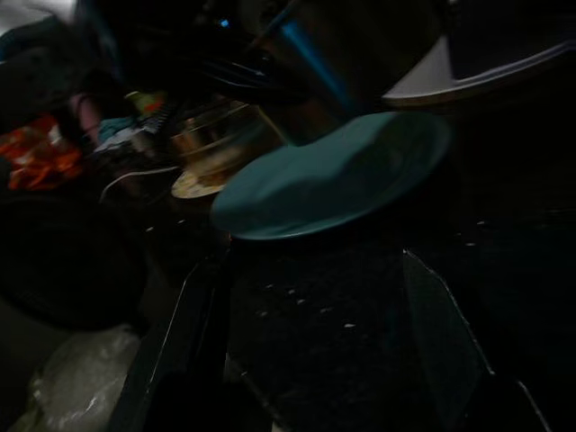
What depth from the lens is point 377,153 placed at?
12.53 inches

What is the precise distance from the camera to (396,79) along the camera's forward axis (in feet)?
0.754

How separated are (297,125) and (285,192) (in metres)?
0.096

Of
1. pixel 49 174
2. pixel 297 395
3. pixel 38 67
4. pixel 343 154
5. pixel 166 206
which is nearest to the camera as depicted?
pixel 297 395

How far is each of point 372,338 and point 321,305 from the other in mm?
40

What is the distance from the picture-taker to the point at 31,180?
1023mm

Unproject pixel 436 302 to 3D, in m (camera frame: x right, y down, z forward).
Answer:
(0.035, 0.022, 0.086)

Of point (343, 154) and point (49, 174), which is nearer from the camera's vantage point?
point (343, 154)

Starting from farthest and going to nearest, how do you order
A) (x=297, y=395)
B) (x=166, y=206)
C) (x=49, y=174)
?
(x=49, y=174) > (x=166, y=206) > (x=297, y=395)

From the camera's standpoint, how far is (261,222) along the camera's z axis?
30.4 cm

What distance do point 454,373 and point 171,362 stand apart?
5.5 centimetres

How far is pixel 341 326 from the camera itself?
0.601ft

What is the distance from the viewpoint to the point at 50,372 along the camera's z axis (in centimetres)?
96.6

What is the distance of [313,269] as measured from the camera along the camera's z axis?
0.231m

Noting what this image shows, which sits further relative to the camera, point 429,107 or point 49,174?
point 49,174

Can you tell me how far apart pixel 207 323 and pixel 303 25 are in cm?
18.9

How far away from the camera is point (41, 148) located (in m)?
1.088

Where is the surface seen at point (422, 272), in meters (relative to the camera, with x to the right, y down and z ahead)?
(0.035, 0.017, 0.095)

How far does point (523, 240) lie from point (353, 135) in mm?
208

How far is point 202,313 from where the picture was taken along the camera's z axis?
7.5 centimetres

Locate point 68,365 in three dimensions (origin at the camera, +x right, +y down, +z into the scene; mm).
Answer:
(-542, 395, 914)

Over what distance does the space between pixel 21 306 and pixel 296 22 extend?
0.865 meters
